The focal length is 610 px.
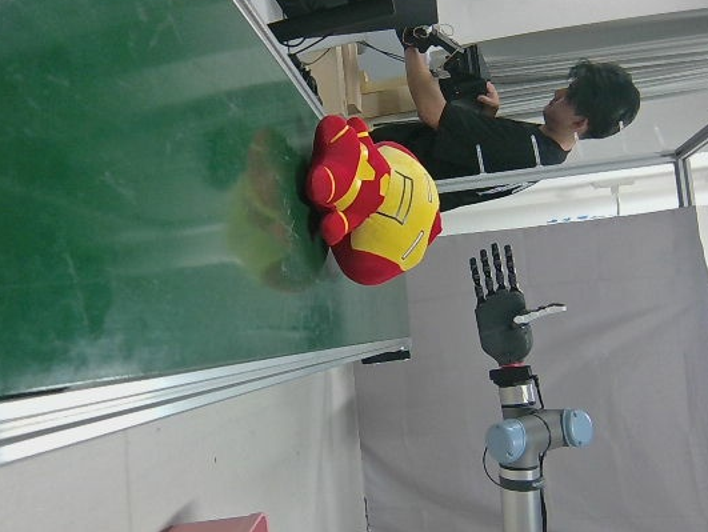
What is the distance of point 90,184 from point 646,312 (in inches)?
63.60

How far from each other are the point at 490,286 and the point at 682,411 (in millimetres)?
653

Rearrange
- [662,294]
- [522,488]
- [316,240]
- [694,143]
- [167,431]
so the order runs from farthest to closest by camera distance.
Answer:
[662,294], [694,143], [522,488], [167,431], [316,240]

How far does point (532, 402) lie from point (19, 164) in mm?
1210

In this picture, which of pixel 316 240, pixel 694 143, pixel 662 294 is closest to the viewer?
pixel 316 240

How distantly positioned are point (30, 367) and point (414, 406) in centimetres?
159.3

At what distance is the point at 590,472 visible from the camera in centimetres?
160.0

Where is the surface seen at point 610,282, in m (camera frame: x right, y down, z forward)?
(0.664, 0.042, 1.618)

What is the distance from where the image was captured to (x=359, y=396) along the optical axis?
174.7 cm

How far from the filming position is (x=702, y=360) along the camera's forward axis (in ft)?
5.131

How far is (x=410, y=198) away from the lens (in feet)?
2.036

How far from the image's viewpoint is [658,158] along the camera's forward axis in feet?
5.137

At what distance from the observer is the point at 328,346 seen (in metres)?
0.605

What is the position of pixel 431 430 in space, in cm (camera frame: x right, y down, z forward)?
(21.4, 45.5, 170.3)

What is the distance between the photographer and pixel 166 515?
25.58 inches

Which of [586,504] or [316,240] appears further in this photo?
[586,504]

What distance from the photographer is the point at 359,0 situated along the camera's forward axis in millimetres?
1132

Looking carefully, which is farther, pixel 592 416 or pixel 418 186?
pixel 592 416

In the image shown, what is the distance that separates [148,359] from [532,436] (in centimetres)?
103.7

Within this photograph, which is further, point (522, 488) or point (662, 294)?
point (662, 294)

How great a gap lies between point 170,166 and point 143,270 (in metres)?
0.062

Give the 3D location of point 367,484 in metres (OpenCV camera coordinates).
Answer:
(0.038, 0.620, 1.732)

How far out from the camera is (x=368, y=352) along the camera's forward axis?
85.1 cm
